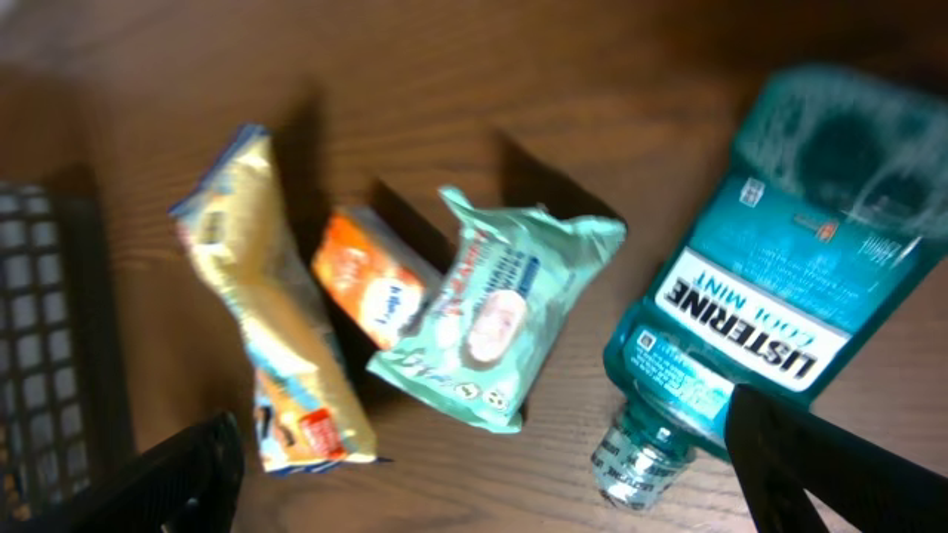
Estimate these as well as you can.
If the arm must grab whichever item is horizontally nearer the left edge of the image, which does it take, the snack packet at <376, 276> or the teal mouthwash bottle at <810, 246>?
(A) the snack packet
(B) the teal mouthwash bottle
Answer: A
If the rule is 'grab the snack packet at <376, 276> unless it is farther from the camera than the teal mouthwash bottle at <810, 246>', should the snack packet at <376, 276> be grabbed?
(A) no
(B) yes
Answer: A
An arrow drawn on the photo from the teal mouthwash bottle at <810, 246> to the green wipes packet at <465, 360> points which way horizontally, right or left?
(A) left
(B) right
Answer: A
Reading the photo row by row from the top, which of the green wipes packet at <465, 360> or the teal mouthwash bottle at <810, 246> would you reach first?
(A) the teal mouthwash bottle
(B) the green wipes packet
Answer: A
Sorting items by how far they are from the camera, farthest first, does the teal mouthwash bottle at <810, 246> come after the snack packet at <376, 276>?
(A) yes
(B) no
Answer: A
